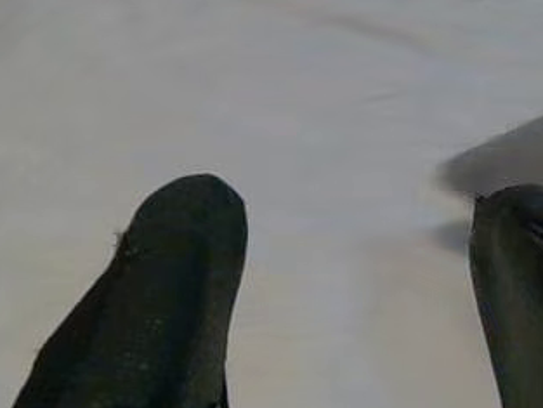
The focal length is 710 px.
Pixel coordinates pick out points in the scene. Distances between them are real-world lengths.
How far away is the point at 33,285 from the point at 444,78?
0.293 m

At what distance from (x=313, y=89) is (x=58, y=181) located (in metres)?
0.179

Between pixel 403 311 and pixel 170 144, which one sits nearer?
pixel 403 311

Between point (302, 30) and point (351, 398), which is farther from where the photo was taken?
point (302, 30)

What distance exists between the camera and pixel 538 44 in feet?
1.652

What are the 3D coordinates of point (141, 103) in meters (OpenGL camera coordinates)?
(-0.091, 0.070, -0.502)

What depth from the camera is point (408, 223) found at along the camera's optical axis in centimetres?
38.0

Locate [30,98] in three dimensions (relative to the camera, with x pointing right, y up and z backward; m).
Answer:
(-0.174, 0.077, -0.522)

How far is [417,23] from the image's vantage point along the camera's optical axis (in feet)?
1.790

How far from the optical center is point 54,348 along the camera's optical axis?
7.0cm

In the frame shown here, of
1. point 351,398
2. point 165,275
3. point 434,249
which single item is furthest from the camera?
point 434,249

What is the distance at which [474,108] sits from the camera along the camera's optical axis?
453mm

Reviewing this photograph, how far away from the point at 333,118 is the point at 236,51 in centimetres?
12.2

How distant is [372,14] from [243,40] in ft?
0.346

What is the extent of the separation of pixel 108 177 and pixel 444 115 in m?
0.214

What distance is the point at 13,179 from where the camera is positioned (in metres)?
0.446

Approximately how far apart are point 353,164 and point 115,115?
17.4 centimetres

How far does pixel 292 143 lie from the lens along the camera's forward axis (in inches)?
17.56

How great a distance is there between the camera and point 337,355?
32.2cm

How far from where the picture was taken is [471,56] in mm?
502

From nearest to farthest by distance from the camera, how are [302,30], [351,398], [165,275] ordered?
[165,275] → [351,398] → [302,30]

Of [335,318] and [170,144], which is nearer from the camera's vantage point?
[335,318]

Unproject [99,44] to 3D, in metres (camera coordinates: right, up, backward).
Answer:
(-0.138, 0.128, -0.576)
